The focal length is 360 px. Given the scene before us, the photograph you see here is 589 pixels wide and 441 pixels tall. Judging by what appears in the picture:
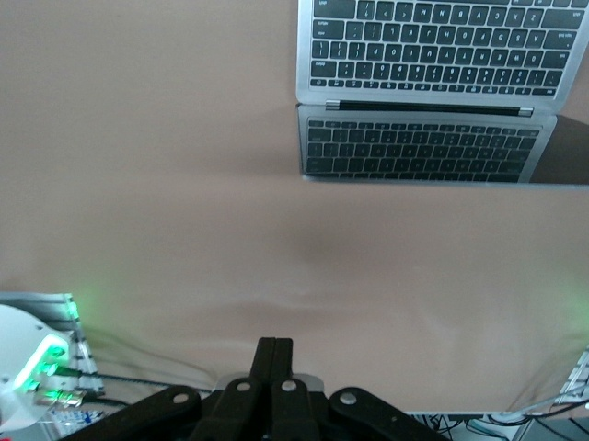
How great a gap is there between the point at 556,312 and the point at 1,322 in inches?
32.02

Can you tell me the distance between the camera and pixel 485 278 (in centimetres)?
51.1

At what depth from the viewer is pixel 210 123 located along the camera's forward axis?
39.8cm

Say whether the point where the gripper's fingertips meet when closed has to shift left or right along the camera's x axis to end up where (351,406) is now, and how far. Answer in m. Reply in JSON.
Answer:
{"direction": "right", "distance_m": 0.026}

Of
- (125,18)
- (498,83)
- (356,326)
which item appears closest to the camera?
(125,18)

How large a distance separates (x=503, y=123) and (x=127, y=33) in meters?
0.405

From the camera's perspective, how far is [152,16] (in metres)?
0.347

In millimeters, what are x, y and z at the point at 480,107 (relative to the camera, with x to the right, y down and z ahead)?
(204, -130, 394)

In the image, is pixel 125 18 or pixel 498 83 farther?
pixel 498 83

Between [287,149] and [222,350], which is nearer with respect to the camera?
[287,149]

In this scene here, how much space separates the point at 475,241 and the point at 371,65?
27.2 cm

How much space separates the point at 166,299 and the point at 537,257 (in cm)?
53.0

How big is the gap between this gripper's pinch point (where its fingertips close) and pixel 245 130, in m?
0.296

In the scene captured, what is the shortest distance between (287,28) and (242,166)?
154mm

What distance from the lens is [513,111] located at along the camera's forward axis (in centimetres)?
39.7

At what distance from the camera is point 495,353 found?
0.584 meters

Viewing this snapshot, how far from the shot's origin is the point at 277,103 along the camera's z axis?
39.0 centimetres

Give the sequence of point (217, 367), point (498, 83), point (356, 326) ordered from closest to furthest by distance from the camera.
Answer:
1. point (498, 83)
2. point (356, 326)
3. point (217, 367)

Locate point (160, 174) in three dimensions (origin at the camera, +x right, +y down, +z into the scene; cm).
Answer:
(-16.3, -6.0, 42.3)

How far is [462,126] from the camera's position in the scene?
0.403m

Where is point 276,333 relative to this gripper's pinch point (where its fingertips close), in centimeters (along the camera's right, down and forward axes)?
(-2.2, 10.6, 38.3)

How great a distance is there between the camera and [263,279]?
49.9cm

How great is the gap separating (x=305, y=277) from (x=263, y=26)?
1.022 ft

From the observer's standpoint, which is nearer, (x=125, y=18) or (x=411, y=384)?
(x=125, y=18)

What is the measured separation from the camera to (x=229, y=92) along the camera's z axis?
382 millimetres

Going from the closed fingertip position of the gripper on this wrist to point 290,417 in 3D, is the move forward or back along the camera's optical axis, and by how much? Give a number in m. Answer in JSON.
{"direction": "back", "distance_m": 0.069}

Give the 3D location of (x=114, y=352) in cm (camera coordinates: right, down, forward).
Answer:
(-28.9, 20.2, 55.9)
